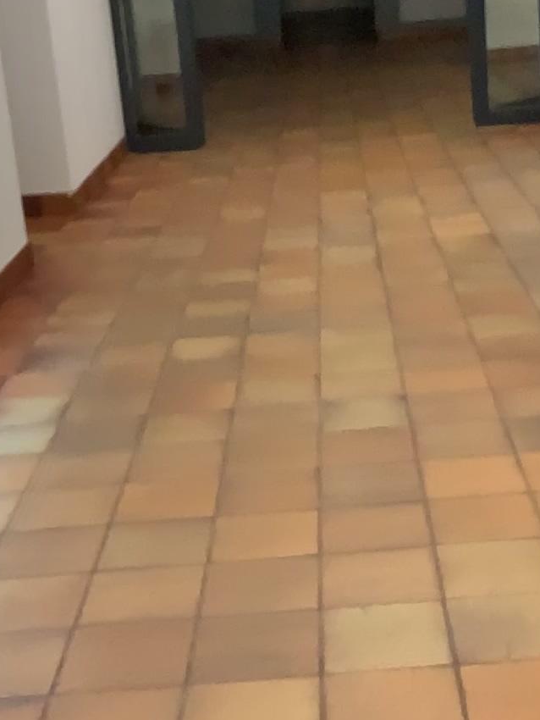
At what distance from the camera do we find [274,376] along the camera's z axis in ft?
13.6

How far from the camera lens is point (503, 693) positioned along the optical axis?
2.40 m

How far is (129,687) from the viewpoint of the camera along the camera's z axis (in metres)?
2.54

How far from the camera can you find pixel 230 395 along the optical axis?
13.2 feet

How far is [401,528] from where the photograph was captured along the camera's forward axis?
3071 millimetres

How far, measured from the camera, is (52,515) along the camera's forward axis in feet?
10.9

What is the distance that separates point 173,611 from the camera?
2802 mm
